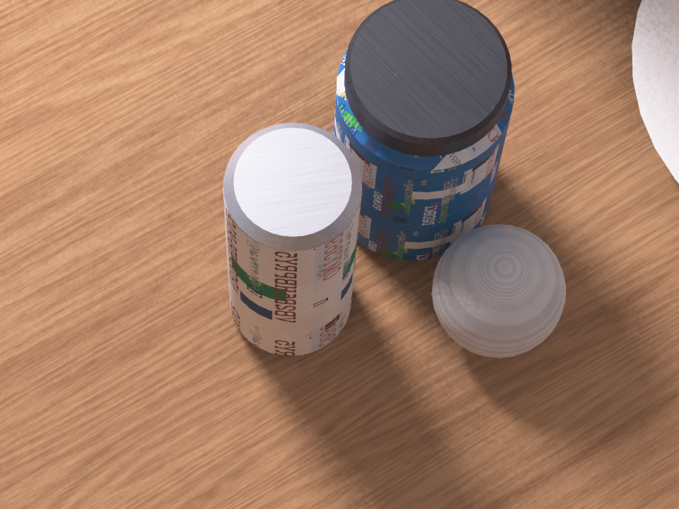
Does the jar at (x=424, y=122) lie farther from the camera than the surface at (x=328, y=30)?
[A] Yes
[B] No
[B] No
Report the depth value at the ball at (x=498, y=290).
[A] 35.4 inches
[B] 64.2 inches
[A] 35.4 inches
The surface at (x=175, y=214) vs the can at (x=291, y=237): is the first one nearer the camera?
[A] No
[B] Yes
[A] No
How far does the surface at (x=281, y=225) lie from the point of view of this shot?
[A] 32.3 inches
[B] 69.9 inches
[A] 32.3 inches
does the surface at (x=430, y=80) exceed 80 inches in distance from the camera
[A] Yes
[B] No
[B] No
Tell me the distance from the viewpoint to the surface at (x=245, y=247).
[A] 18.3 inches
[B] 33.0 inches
[B] 33.0 inches
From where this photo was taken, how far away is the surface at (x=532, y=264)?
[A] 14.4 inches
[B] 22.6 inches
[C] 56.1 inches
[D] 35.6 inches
[D] 35.6 inches
